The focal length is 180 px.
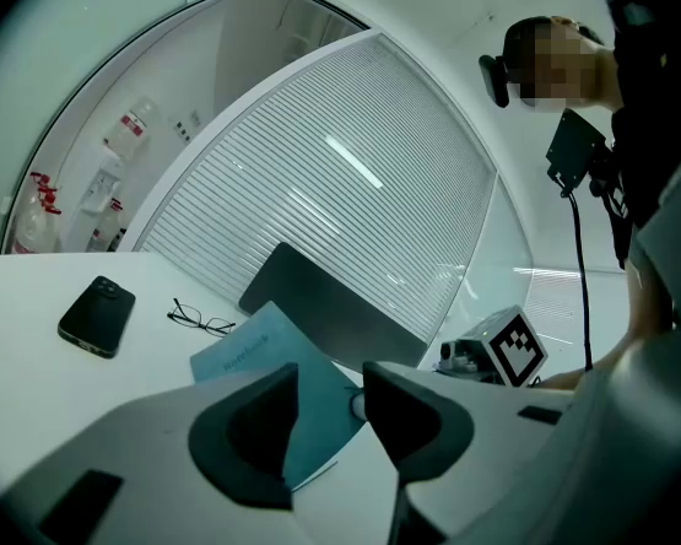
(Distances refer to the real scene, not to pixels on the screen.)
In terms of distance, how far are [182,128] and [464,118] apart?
252.6 centimetres

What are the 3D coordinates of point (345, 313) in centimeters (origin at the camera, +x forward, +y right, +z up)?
(61.3, 1.7, -13.8)

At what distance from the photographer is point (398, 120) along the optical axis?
711 mm

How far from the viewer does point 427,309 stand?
847 millimetres

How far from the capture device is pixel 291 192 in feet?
1.859

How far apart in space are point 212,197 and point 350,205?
0.463 metres

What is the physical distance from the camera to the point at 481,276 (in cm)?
98.6

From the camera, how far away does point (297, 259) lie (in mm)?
536

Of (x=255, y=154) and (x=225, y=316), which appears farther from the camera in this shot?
(x=255, y=154)

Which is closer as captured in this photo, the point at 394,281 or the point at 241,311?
the point at 241,311

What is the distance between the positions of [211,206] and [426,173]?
90.8 centimetres

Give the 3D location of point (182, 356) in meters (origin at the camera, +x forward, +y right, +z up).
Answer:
(0.196, -0.220, -0.120)

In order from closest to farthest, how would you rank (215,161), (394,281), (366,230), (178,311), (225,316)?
(178,311)
(225,316)
(215,161)
(366,230)
(394,281)

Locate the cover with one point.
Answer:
[264, 356]

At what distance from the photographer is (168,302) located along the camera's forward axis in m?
0.274

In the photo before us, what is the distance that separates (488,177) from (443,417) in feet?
5.283

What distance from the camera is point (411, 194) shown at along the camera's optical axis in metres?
0.758

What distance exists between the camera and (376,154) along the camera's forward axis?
2.220ft
